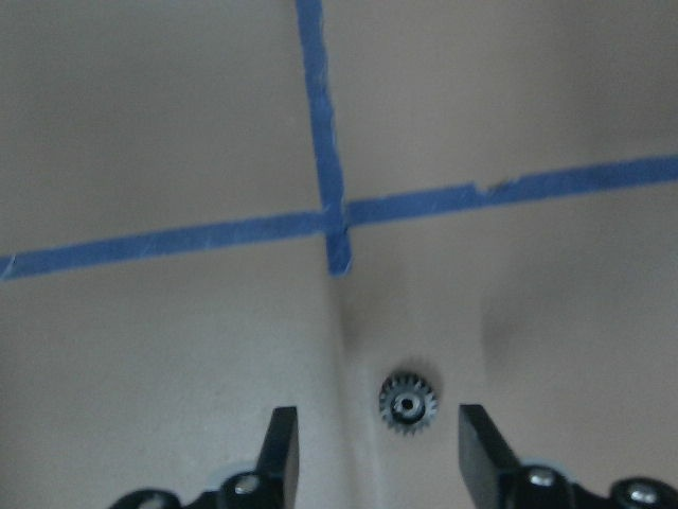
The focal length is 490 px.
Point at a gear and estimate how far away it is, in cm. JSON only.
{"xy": [408, 403], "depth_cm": 19.3}
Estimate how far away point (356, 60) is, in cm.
18.9
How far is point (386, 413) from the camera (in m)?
0.194
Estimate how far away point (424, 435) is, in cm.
19.5
